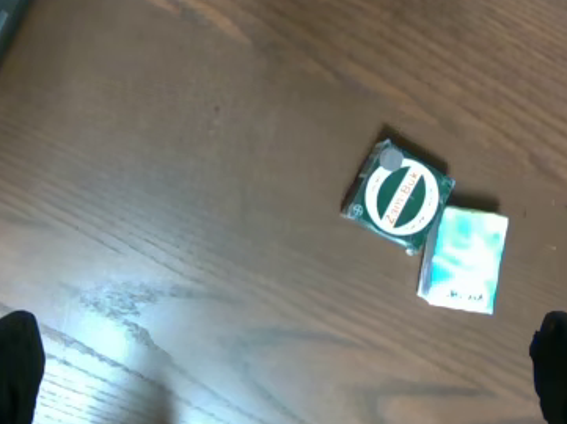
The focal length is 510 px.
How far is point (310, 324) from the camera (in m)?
0.393
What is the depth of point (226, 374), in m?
0.386
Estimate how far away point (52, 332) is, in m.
0.372
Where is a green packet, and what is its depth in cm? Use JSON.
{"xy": [396, 200], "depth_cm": 37.7}
